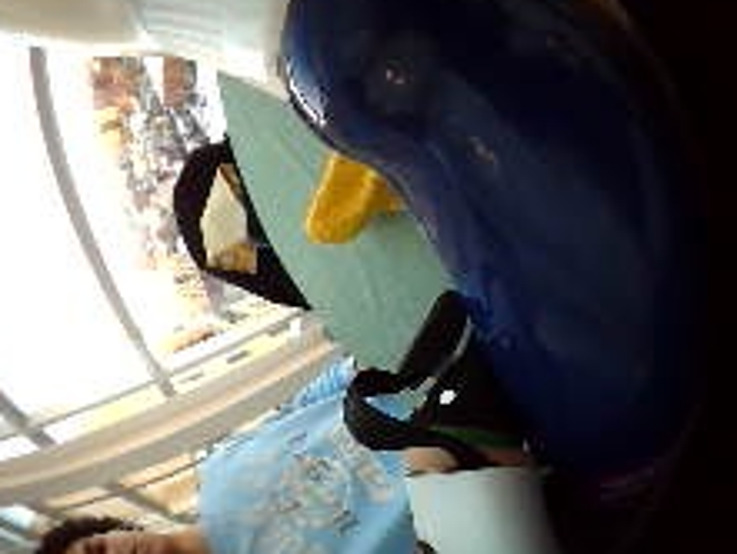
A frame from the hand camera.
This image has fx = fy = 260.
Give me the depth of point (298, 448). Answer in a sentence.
From the viewpoint of this photo, point (298, 448) is 38.2 cm away.
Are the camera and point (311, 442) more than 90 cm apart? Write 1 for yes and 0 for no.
0
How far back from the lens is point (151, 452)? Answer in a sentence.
The camera is separated from point (151, 452) by 89.9 cm.
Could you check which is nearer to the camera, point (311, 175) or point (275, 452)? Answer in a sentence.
From the camera's viewpoint, the closer of point (311, 175) and point (275, 452) is point (311, 175).
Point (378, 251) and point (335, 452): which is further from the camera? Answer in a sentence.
For point (378, 251) versus point (335, 452), the deeper object is point (335, 452).
